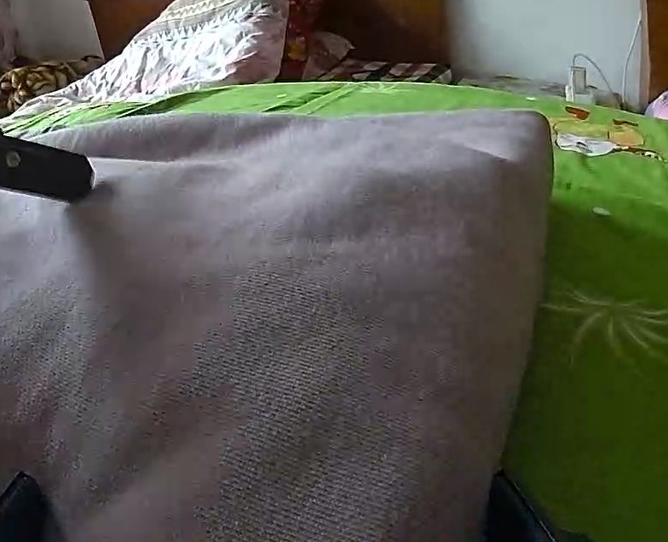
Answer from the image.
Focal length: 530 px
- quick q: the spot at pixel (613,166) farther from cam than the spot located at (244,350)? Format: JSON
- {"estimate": true}
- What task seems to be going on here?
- A gripper seems to be handling a piece of fabric on a bed, perhaps to fold or arrange it.
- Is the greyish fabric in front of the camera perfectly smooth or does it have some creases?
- It is mostly spread out but has some soft creases.
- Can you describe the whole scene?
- A large greyish-mauve piece of fabric lies on a bed with a bright green patterned cover, filling much of the view. Dark gripper parts show at the left and bottom edges. Behind are a pale patterned pillow or cushion, some other fabrics, and a white device with a cable near the wall.
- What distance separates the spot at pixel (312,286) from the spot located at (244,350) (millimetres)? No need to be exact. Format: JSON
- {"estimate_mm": 24}
